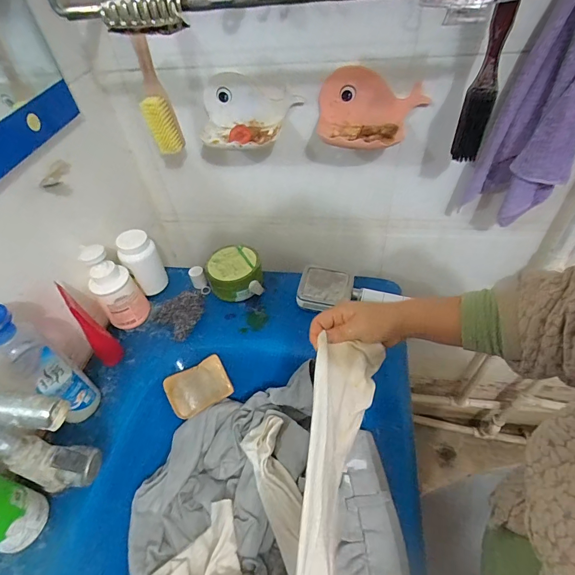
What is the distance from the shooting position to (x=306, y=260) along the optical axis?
79.7 centimetres

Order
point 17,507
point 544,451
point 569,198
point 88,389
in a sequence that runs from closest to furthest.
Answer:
point 544,451, point 17,507, point 88,389, point 569,198

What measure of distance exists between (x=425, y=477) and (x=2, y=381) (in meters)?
1.151

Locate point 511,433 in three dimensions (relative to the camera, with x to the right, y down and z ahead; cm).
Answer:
(71.8, 47.0, 116.3)

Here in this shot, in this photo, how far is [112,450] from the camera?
21.49 inches

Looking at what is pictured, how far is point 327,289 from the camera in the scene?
625 mm

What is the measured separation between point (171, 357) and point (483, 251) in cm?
62.2

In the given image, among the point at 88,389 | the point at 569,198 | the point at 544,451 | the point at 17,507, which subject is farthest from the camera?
the point at 569,198

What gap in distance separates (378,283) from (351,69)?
34.2 cm

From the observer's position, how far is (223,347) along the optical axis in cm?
62.6

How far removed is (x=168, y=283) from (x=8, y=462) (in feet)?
1.225

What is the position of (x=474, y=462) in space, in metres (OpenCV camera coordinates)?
(0.603, 0.564, 1.166)

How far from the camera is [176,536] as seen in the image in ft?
1.636

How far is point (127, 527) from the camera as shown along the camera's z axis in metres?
0.505

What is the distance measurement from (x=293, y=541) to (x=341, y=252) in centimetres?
51.8

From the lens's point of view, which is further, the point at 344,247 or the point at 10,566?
the point at 344,247

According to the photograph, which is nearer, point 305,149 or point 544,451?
point 544,451

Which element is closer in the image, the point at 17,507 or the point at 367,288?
the point at 17,507

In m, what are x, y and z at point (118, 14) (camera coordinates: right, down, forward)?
(-0.176, -0.283, 0.376)

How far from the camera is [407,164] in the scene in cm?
60.1

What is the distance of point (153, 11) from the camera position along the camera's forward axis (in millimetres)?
374

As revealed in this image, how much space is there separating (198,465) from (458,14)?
0.655 m

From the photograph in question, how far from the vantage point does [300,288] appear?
0.632m
